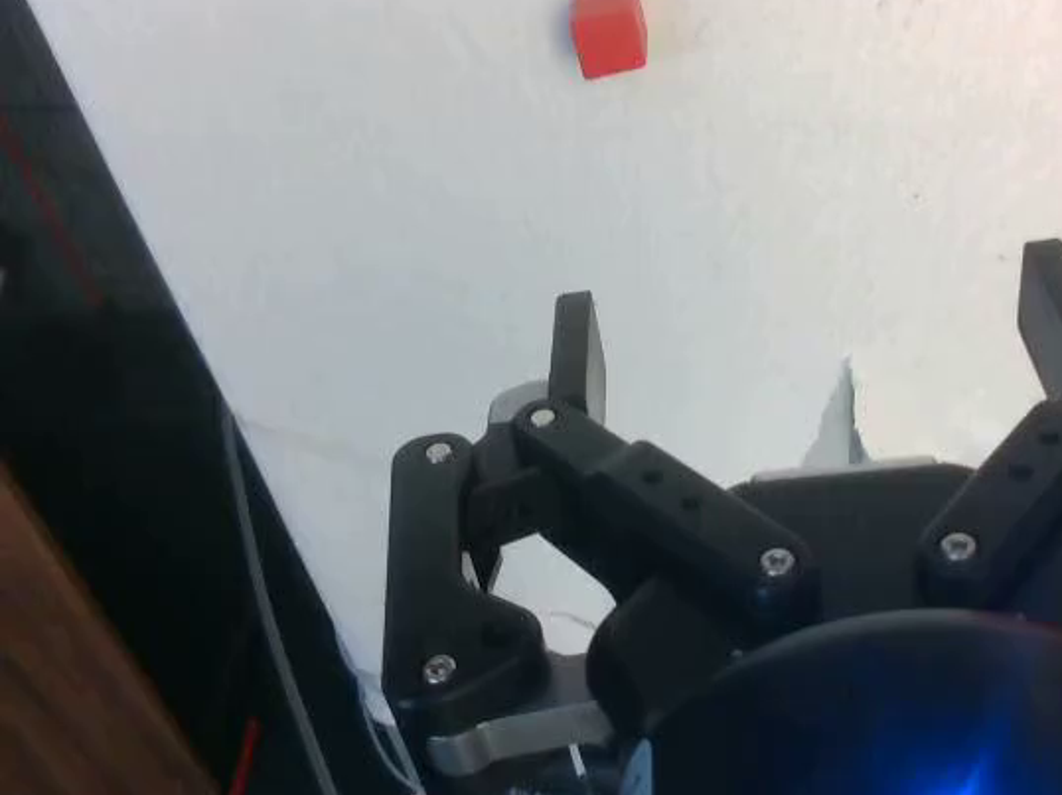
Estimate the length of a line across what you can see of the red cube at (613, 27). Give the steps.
Real span ≈ 3.2 cm
Edge pixels: (572, 37), (643, 20)
Span in the image = sqrt((643 - 572)^2 + (37 - 20)^2) = 73 px
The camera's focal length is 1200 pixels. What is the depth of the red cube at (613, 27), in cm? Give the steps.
Distance from the camera = focal length * real span / span in the image = 1200 * 3.2 / 73 = 52.6 cm
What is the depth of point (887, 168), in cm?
60.4
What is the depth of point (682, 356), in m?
0.70
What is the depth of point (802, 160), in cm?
60.2
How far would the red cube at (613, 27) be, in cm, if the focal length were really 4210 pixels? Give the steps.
Distance from the camera = focal length * real span / span in the image = 4210 * 3.2 / 73 = 184.5 cm
